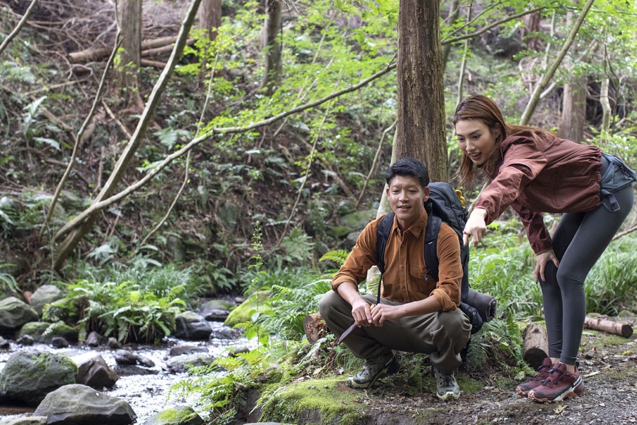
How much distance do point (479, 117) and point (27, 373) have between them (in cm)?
441

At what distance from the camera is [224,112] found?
9.50m

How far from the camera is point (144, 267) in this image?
9.17 meters

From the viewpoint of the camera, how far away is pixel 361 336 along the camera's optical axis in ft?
11.3

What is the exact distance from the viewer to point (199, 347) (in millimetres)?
6864

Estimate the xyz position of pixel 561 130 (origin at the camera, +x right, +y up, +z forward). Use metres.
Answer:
(5.09, 1.71, 11.25)

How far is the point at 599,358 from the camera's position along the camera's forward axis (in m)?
4.22

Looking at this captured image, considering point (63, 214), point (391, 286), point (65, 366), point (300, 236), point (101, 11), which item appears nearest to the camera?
point (391, 286)

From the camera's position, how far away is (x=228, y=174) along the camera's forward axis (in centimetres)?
1217

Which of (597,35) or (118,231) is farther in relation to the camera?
(118,231)

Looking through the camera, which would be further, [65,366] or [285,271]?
[285,271]

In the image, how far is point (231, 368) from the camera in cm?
449

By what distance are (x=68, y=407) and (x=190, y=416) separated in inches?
40.7

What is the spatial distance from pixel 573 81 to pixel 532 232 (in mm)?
7119

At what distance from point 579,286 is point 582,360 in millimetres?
1371

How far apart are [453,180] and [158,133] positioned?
9.54 meters

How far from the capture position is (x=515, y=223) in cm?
988

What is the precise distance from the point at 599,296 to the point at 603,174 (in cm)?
383

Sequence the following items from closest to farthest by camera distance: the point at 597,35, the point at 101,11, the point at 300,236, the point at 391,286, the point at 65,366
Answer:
the point at 391,286 → the point at 65,366 → the point at 597,35 → the point at 300,236 → the point at 101,11

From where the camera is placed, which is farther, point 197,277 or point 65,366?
point 197,277

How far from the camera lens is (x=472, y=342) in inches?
150

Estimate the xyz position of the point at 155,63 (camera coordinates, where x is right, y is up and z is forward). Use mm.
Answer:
(-4069, 3721, 13495)

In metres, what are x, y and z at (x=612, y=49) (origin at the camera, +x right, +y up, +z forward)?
(4.54, 2.52, 8.30)
